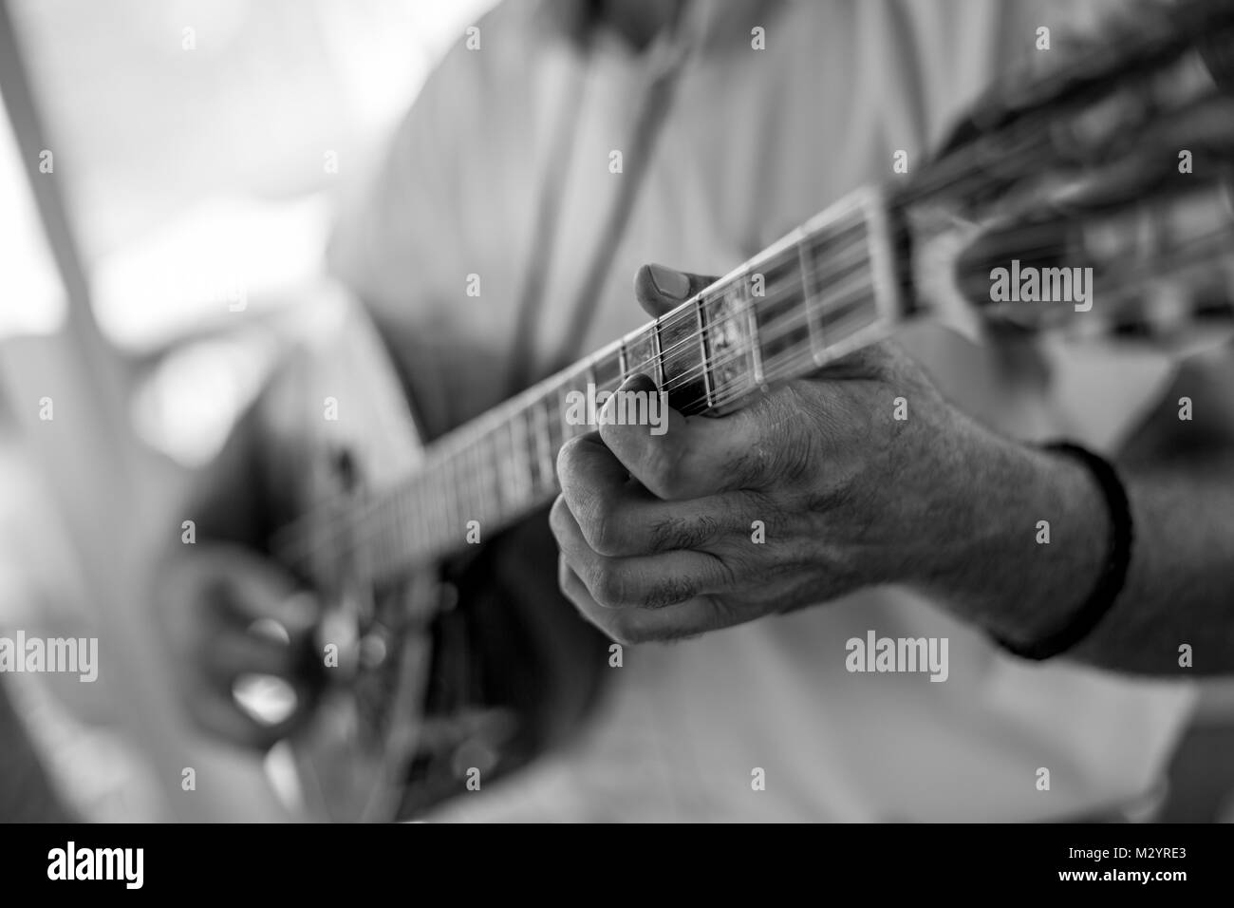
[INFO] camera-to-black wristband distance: 0.446 meters
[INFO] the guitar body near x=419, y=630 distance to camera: 0.593 meters
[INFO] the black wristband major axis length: 0.071 meters
